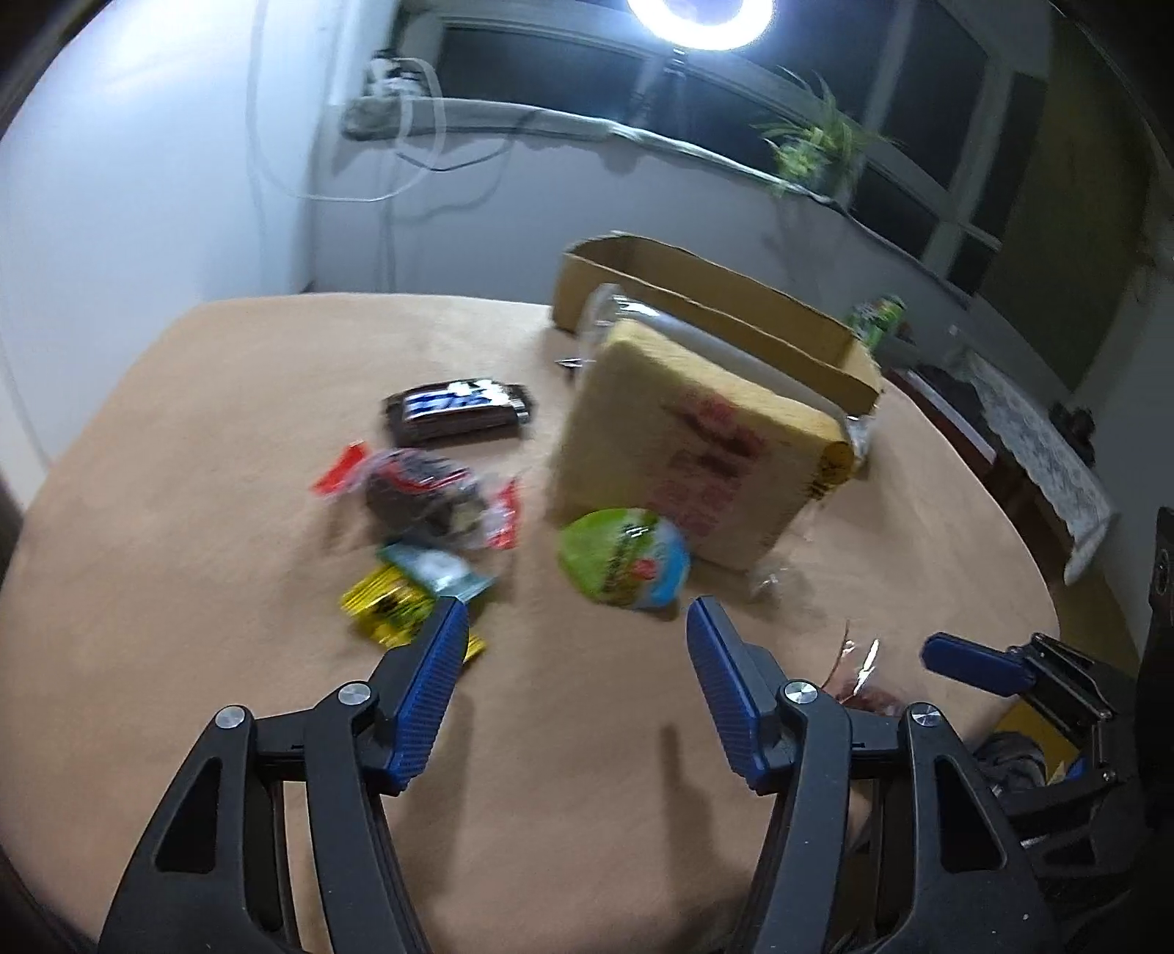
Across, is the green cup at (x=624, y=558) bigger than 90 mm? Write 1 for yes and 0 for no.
0
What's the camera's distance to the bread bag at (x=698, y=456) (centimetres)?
16.4 cm
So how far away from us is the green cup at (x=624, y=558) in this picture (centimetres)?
17.0 cm
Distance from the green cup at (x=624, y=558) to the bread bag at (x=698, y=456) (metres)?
0.048 m
